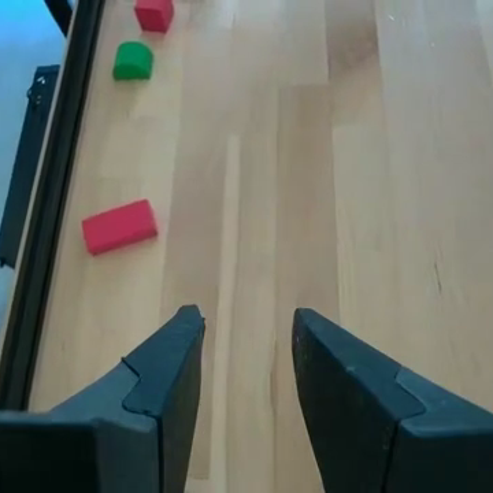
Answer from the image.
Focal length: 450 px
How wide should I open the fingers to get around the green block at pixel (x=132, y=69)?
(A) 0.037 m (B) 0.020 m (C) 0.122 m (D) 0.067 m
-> (A)
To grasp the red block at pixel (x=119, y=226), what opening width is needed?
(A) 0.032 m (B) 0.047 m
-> (A)
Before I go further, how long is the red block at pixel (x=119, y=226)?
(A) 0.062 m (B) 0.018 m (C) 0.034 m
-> (A)
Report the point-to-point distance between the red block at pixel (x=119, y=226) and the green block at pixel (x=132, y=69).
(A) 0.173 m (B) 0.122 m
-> (A)
